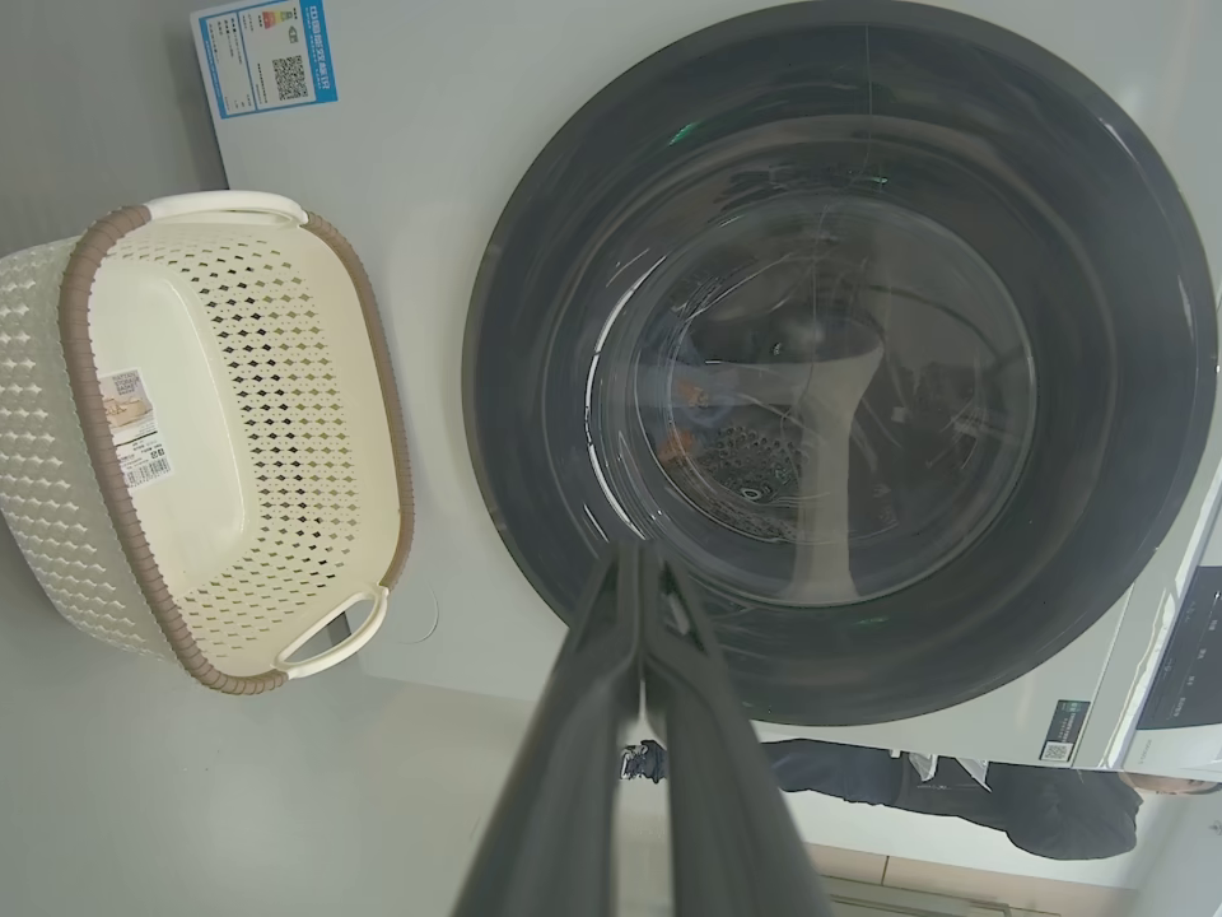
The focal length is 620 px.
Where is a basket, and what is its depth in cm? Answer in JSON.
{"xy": [171, 354], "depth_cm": 41.8}
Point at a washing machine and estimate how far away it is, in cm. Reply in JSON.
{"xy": [900, 294], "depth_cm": 38.4}
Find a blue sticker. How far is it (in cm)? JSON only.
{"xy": [266, 49], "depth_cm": 37.6}
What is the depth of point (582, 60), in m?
0.341
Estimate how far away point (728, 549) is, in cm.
47.5
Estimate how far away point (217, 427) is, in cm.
45.8
